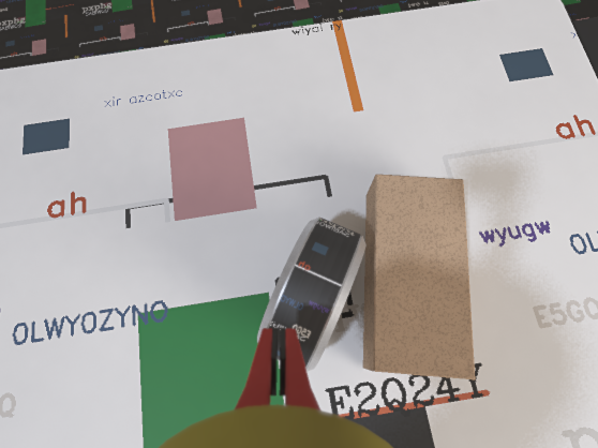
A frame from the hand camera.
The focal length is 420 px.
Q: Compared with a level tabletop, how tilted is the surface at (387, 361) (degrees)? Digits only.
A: 0
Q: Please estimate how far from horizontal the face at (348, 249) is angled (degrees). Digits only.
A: 35
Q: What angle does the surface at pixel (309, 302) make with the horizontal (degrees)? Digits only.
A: 13
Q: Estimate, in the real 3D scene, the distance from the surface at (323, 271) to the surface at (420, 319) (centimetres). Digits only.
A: 7.5
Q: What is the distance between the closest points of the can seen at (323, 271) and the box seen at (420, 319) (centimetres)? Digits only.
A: 0.7
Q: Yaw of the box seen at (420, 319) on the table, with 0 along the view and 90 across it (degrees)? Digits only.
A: 4
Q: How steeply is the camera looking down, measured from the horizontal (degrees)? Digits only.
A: 74
